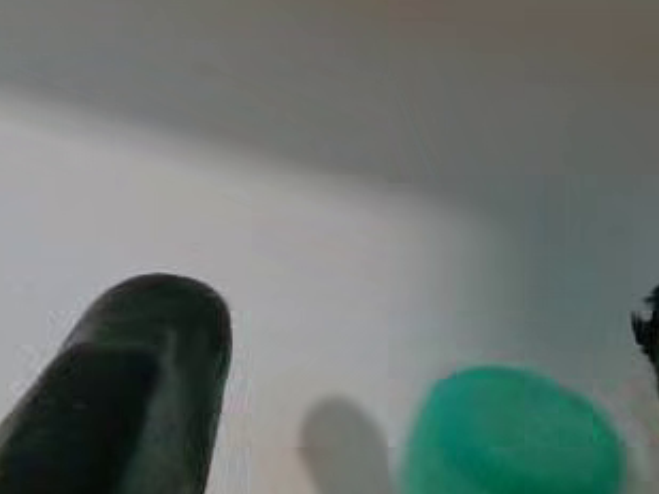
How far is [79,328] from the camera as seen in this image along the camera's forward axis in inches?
3.28

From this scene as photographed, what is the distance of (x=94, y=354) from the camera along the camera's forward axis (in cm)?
7.6

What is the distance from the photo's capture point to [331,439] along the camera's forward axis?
0.163m

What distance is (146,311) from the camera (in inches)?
3.37

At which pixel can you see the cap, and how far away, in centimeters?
[515, 471], 9.7 centimeters

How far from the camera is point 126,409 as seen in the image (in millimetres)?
70

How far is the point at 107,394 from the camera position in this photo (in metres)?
0.071

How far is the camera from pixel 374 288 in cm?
15.5
